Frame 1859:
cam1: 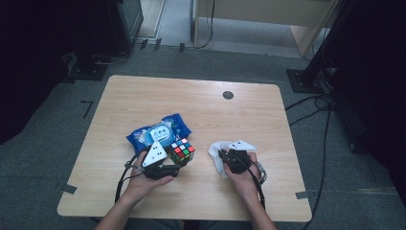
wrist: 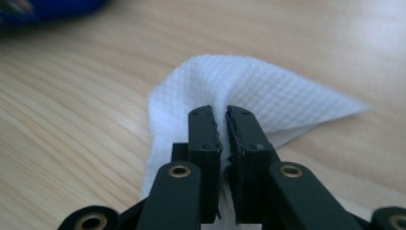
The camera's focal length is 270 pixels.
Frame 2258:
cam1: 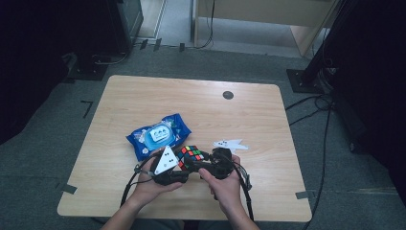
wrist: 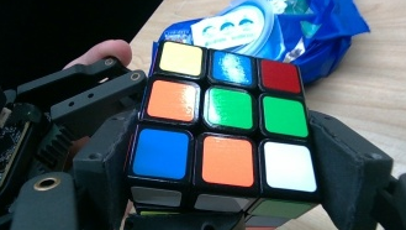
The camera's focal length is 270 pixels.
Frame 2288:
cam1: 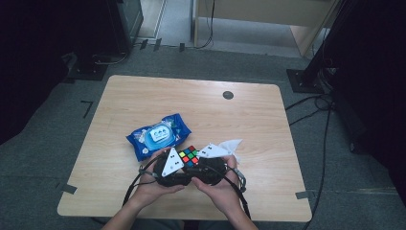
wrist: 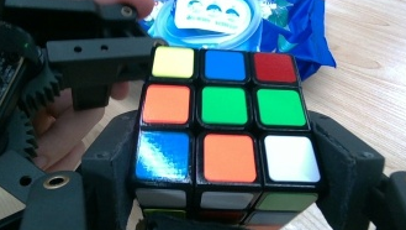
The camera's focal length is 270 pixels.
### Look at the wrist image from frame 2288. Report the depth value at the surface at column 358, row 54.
Somewhere near 10.5 inches.

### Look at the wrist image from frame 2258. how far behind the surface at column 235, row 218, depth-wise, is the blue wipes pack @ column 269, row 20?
Roughly 6.0 inches.

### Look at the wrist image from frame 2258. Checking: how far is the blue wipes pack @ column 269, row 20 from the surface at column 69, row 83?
About 6.8 inches, straight-line.

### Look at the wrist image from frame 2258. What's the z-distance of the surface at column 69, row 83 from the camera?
5.3 inches.

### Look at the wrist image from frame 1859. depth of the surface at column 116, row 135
I'd say 5.5 inches.

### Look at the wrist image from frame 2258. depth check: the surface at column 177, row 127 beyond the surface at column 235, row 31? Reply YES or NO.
NO

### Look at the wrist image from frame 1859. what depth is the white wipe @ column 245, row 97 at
4.7 inches, roughly.

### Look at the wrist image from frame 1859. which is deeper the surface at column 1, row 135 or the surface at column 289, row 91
The surface at column 1, row 135 is deeper.

